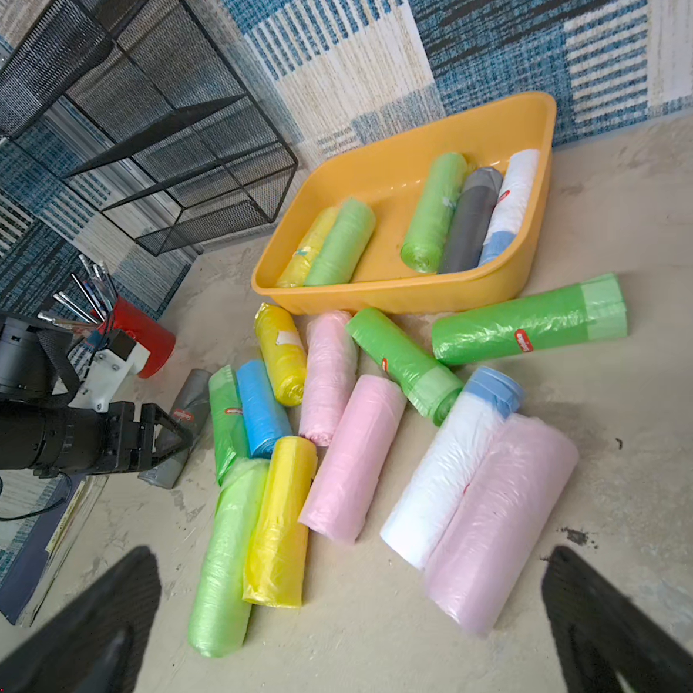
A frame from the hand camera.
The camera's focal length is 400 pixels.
Q: Does a rightward nudge carry the pink roll seen at (488, 541) toward the centre or away from the centre of the image?
A: away from the centre
Q: Reading the photo as a north-up map, which of the green roll seen at (574, 314) or the pink roll seen at (488, 541) would you reach first when walking in from its southern edge?
A: the pink roll
Q: Would a gripper starting at the right edge of the image have less or more risk of hitting the pink roll seen at (488, 541) than one at the left edge?
A: more
